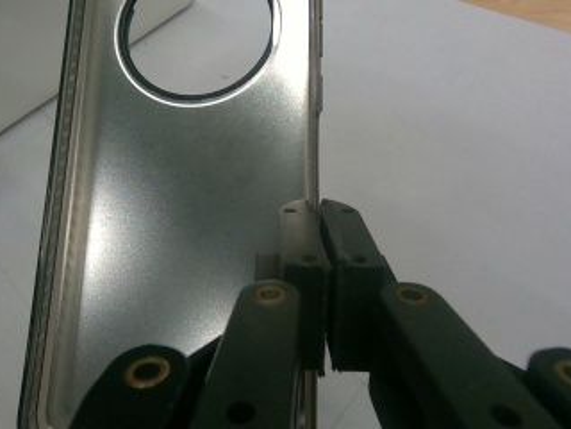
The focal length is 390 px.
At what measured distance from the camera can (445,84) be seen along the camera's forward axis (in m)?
0.284

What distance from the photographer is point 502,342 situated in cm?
18.8

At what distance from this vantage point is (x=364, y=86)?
29.2 cm

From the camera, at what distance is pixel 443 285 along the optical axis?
20.6 centimetres

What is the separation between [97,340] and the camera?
9.4cm

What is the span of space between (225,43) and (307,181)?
0.284m

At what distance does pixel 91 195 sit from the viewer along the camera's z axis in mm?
100

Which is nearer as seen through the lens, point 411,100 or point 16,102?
point 411,100

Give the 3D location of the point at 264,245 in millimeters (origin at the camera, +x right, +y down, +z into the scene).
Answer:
(-5, 8, 100)

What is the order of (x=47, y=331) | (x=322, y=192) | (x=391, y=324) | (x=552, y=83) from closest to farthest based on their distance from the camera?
(x=391, y=324) → (x=47, y=331) → (x=322, y=192) → (x=552, y=83)

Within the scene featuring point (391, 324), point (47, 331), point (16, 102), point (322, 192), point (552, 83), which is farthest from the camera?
point (16, 102)

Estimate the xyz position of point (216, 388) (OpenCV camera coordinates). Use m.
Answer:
(-0.009, 0.022, 0.048)

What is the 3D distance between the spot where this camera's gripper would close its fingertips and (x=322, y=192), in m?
0.137

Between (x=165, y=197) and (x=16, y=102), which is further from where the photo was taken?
(x=16, y=102)

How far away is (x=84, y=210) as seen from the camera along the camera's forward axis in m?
0.099

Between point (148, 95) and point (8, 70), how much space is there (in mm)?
253

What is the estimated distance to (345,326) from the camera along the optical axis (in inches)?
2.90

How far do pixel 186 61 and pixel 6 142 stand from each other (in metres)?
0.159

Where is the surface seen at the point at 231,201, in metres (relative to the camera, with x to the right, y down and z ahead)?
(-0.014, -0.003, 0.101)

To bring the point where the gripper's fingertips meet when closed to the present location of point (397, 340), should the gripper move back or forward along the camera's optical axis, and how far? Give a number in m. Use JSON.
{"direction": "back", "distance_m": 0.051}

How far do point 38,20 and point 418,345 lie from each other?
33.8 cm

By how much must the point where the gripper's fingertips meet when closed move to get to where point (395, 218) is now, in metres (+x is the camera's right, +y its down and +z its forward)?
(0.058, -0.004, 0.118)

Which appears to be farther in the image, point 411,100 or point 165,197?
point 411,100

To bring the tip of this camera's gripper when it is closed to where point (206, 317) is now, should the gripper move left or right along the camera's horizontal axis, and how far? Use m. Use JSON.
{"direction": "left", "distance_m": 0.027}

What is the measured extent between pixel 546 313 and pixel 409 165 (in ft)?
0.362

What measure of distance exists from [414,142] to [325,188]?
0.069m

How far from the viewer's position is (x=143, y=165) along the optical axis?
10.2 cm
